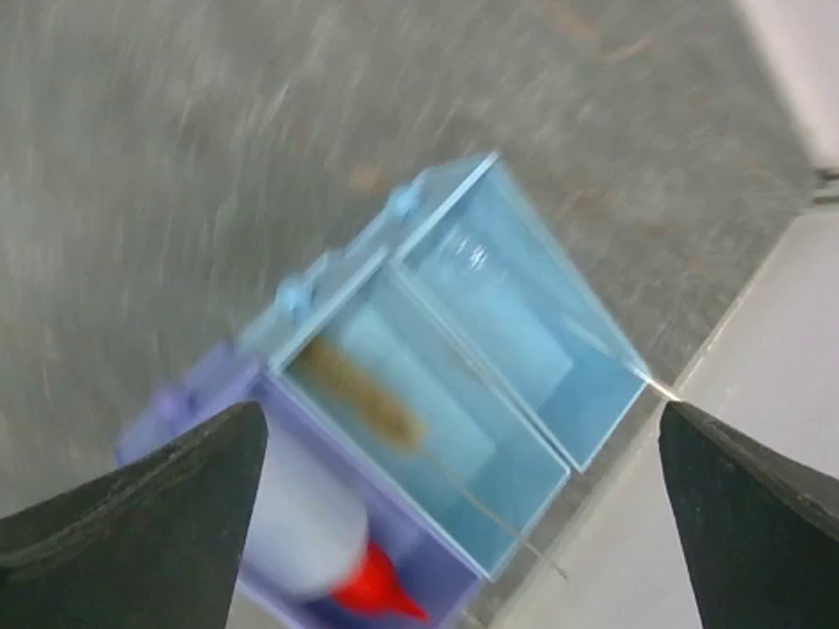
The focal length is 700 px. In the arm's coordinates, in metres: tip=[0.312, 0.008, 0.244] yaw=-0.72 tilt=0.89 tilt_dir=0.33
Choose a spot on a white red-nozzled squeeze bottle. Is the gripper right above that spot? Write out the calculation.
White red-nozzled squeeze bottle: pixel (323, 537)
Going straight down, the gripper lands at: (216, 316)
Offset right in the picture: about 0.032 m
Offset up in the picture: about -0.103 m
Picture right, in the arm's axes = (cos(yaw), sin(yaw)) = (cos(-0.72), sin(-0.72)) = (0.752, -0.659)
Picture up, in the arm's axes = (-sin(yaw), cos(yaw)) = (0.659, 0.752)
Move = offset right * picture right + offset up * picture up = 0.032 * (0.752, -0.659) + (-0.103) * (0.659, 0.752) = (-0.044, -0.099) m
Goal = tip + move = (0.312, 0.008) + (-0.044, -0.099) = (0.268, -0.091) m
Distance to move = sqrt((-0.044)^2 + (-0.099)^2) = 0.108 m
Lined up (within 0.02 m)? 0.108 >= 0.02, so no
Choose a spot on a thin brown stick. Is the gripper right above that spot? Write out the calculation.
Thin brown stick: pixel (371, 398)
Going straight down, the gripper lands at: (216, 316)
Offset right in the picture: about 0.068 m
Offset up in the picture: about -0.044 m
Picture right, in the arm's axes = (cos(yaw), sin(yaw)) = (cos(-0.72), sin(-0.72)) = (0.752, -0.659)
Picture up, in the arm's axes = (-sin(yaw), cos(yaw)) = (0.659, 0.752)
Move = offset right * picture right + offset up * picture up = 0.068 * (0.752, -0.659) + (-0.044) * (0.659, 0.752) = (0.022, -0.078) m
Goal = tip + move = (0.312, 0.008) + (0.022, -0.078) = (0.334, -0.070) m
Distance to move = sqrt(0.022^2 + (-0.078)^2) = 0.081 m
Lined up (within 0.02 m)? 0.081 >= 0.02, so no
